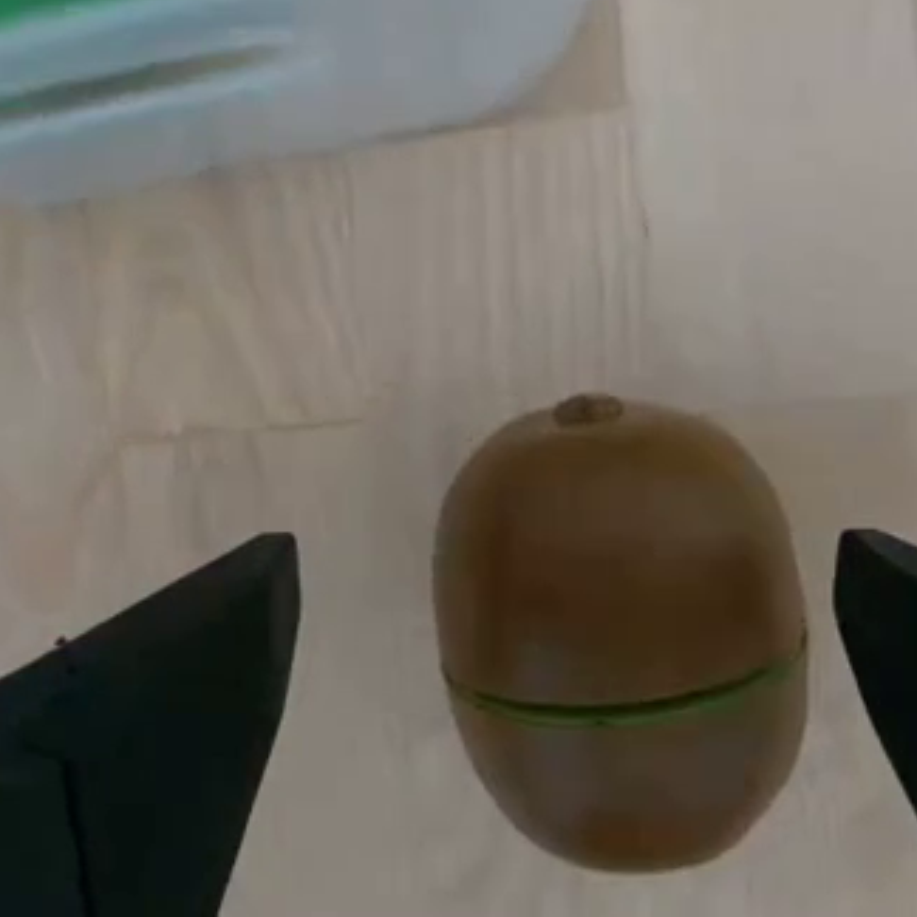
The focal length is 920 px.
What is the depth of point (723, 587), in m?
0.112
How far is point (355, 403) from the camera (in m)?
0.155
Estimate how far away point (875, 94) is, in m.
0.145
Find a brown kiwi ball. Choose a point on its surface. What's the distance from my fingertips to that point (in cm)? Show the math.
Where the fingertips would meet: pixel (567, 567), depth ≈ 10.9 cm
Brown kiwi ball: pixel (621, 626), depth ≈ 10.9 cm
Ahead = object depth − fingertip depth = 10.9 − 10.9 = 0.0 cm
Right of the fingertips ≈ 0.7 cm
Down from the fingertips ≈ 0.7 cm
Total distance = √(ahead² + right² + down²) = √(0.0² + 0.7² + 0.7²) = 1.0 cm
